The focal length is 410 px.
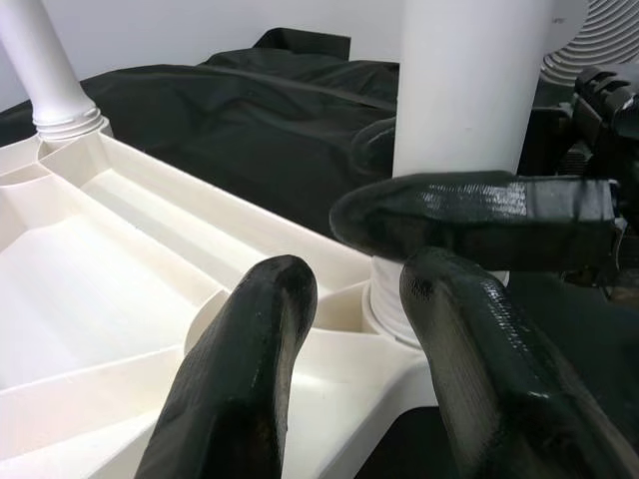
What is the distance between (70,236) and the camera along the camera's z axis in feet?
0.855

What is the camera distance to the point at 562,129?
14.4 centimetres

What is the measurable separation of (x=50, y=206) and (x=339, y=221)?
0.767ft

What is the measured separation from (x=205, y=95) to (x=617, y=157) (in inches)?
17.70

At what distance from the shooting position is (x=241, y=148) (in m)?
0.379

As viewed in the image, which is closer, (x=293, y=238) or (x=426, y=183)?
(x=426, y=183)

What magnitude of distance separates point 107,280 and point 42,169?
116mm

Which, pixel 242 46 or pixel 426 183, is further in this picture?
pixel 242 46

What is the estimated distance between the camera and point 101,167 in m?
0.317

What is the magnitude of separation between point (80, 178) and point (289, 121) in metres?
0.204

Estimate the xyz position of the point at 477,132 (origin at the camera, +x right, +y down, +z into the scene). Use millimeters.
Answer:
(42, -28, 110)

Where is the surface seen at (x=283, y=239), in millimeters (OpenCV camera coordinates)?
(-20, 1, 206)

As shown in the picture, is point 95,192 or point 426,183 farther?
point 95,192

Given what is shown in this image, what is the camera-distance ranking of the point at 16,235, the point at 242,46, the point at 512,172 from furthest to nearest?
the point at 242,46 → the point at 16,235 → the point at 512,172

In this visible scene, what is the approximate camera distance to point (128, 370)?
0.147 meters

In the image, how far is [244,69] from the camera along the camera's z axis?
0.578 m

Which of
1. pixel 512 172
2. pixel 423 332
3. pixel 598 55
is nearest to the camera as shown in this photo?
pixel 423 332

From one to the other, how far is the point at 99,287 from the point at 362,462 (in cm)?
16.4

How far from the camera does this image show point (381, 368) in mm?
146

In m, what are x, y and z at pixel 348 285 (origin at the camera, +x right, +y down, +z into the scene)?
(0.011, 0.020, 0.173)

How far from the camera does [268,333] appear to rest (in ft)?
0.214

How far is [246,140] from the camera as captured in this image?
0.391 meters

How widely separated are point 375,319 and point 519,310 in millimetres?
86
